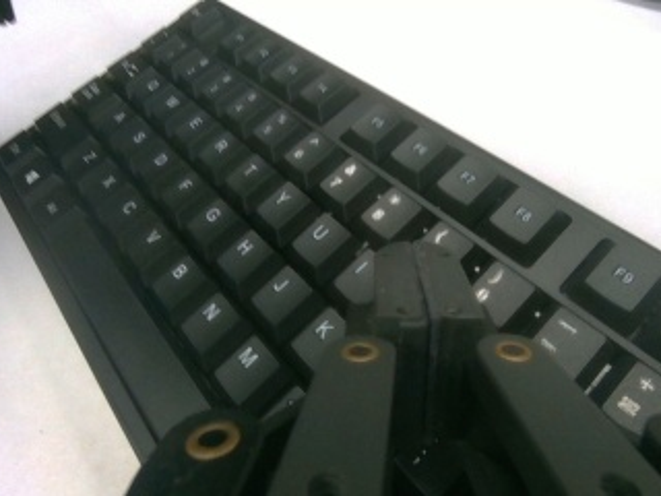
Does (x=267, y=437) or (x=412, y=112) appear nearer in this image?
(x=267, y=437)

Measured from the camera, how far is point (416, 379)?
76 millimetres

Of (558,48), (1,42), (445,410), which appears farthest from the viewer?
(1,42)

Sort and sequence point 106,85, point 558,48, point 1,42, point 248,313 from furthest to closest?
point 1,42 > point 106,85 > point 558,48 > point 248,313

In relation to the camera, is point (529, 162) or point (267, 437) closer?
point (267, 437)

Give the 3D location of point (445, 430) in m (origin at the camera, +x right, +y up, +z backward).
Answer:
(0.021, -0.033, -0.079)

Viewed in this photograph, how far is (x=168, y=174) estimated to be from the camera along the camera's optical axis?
0.161 m

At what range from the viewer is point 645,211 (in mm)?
127

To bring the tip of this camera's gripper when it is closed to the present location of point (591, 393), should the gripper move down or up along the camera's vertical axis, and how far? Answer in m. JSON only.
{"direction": "down", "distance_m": 0.022}

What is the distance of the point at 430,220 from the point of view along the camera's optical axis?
0.123m

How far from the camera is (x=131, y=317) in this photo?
136 millimetres

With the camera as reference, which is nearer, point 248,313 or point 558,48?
point 248,313

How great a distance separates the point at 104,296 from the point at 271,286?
2.23 inches

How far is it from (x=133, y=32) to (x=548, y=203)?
24.7 centimetres

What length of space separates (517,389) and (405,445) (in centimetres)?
2.9

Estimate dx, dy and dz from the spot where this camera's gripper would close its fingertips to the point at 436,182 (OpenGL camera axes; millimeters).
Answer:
(11, 27, -15)

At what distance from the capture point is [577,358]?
9.3 centimetres

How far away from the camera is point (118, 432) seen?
13.8cm

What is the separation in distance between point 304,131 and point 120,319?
8.2cm

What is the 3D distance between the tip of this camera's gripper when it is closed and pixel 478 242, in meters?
0.023

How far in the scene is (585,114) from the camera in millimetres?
151

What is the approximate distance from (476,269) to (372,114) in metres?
0.063

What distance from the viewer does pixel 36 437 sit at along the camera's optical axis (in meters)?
0.146

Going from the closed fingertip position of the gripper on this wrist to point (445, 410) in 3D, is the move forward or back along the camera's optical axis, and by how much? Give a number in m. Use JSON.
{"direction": "back", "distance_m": 0.033}

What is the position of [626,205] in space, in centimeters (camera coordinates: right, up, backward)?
(9.1, 1.3, -13.0)

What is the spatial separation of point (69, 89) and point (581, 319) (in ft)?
0.859

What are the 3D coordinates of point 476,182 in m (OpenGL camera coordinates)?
(0.041, 0.018, -0.121)
